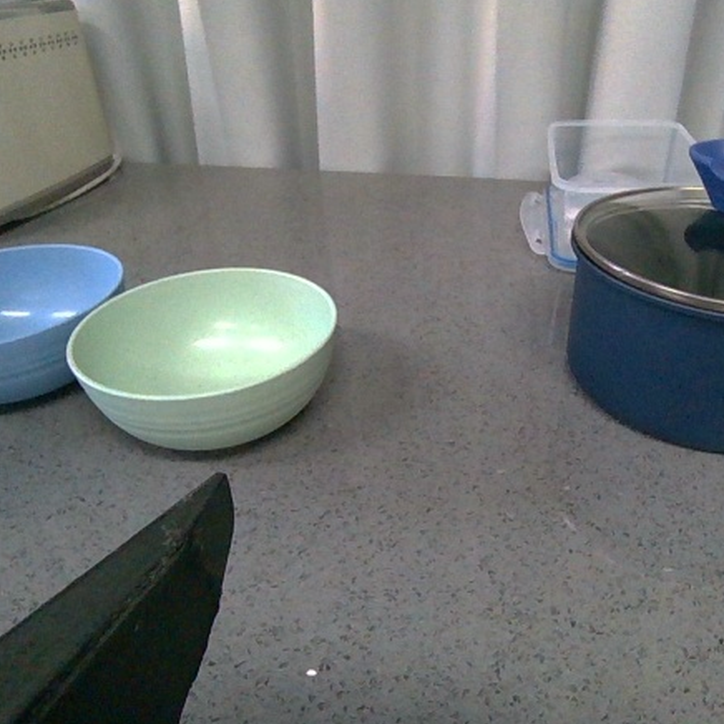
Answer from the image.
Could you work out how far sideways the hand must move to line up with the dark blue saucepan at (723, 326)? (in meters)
right by 0.125 m
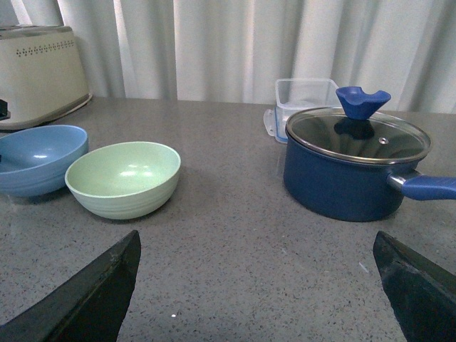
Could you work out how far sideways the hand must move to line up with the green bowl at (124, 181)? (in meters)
left by 0.157 m
